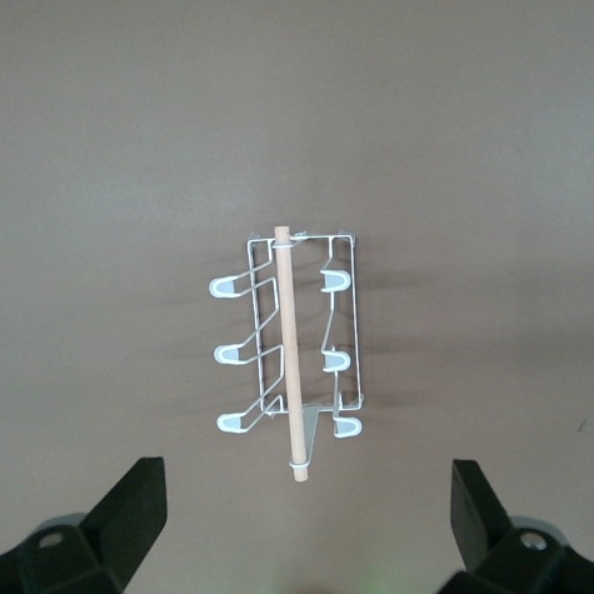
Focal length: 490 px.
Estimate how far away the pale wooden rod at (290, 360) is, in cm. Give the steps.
Physical span: about 24.9 cm
Opposite edges: (282, 226), (299, 482)
Span in pixels = sqrt((299 - 282)^2 + (482 - 226)^2) = 257 px
Depth = focal length * physical span / span in pixels = 490 * 24.9 / 257 = 47.5 cm
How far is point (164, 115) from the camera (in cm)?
59.5
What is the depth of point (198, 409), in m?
0.655
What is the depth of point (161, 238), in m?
0.619
